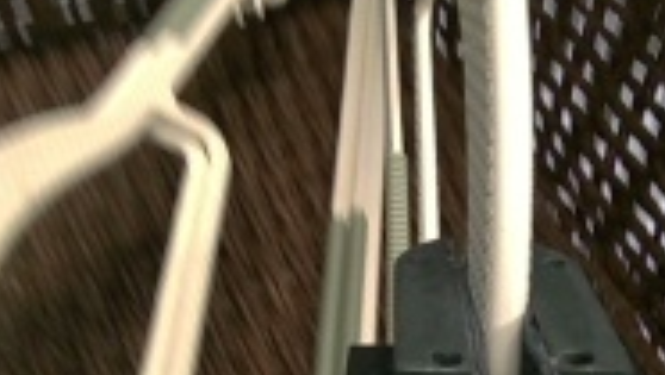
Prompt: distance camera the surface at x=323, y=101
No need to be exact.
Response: 309 millimetres

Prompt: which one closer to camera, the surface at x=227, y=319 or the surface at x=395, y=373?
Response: the surface at x=395, y=373

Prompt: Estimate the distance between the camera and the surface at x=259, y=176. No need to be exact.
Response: 283 millimetres

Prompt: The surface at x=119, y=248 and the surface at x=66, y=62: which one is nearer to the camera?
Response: the surface at x=119, y=248

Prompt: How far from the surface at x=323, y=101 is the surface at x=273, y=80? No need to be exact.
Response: 22 millimetres

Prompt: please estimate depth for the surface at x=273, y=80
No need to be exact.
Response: 312 millimetres

